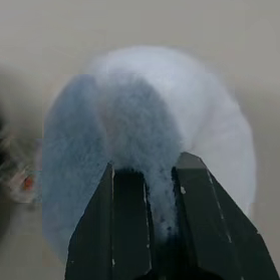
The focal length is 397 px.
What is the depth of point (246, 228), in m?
0.07
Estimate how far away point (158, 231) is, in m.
0.07
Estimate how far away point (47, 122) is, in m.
0.12
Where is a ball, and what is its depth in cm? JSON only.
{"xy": [136, 122], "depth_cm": 8.2}
